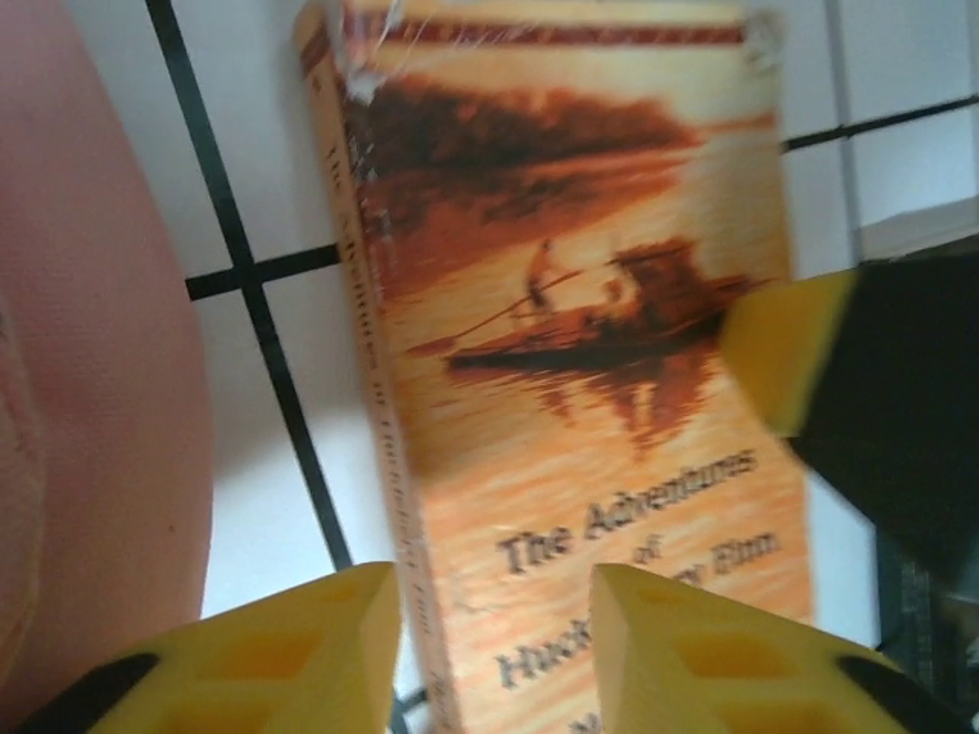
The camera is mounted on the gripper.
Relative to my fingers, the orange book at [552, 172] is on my right.
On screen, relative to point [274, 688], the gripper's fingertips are higher.
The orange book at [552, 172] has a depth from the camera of 11.9 cm.
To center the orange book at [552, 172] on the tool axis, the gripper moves 1.1 cm to the right and 5.4 cm up.
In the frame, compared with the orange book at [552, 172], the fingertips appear lower.
